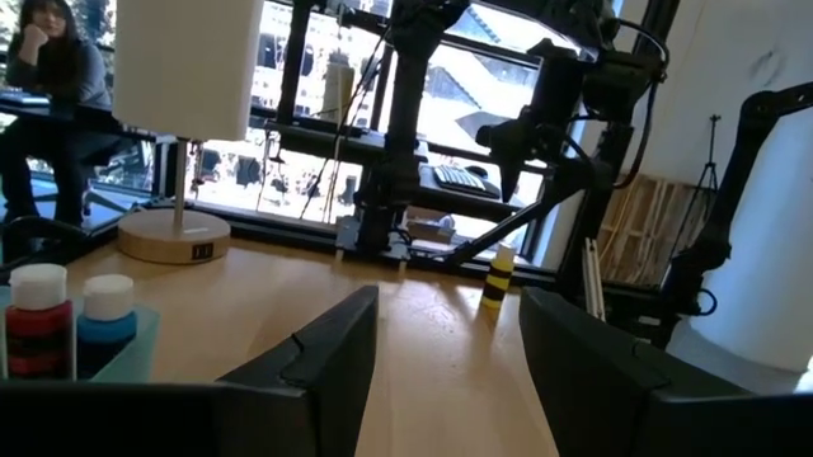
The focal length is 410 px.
What 3D move, in the hand's own frame, puts the fingertips on the small blue bottle at column 108, row 321 (metres)? A rough figure will do. Format: JSON Positive means right and up and forward. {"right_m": -0.21, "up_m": -0.09, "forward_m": 0.14}
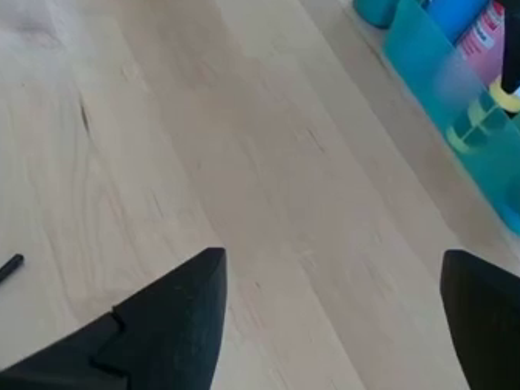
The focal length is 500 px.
What 3D move, in the hand's own frame, puts the fingertips on the bottle at column 455, row 2 (metres)? A rough figure will do. Format: JSON Positive means right and up and forward. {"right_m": 0.13, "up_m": 0.05, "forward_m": 0.37}
